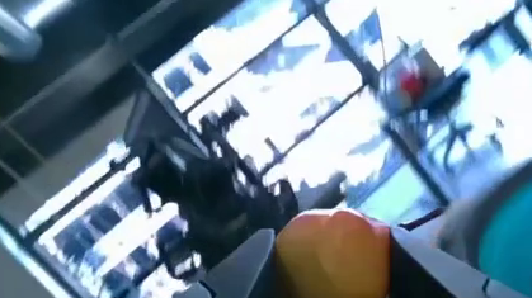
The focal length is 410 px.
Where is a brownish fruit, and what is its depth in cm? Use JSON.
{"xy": [332, 241], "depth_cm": 9.1}
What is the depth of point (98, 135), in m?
3.329
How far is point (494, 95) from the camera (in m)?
3.532
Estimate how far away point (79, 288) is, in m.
3.403
